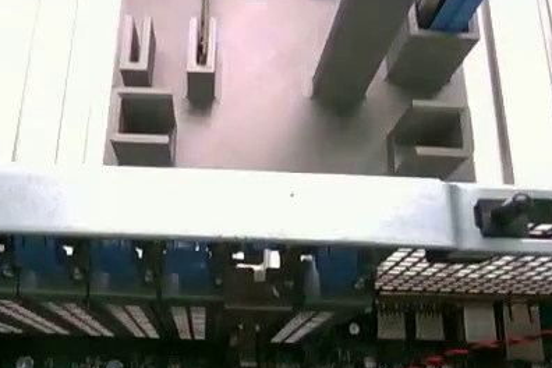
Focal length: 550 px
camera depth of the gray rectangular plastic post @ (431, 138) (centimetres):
30
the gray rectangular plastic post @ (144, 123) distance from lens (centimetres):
30
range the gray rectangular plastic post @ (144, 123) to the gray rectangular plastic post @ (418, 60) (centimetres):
16
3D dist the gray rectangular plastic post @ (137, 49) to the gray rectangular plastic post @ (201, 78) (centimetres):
4
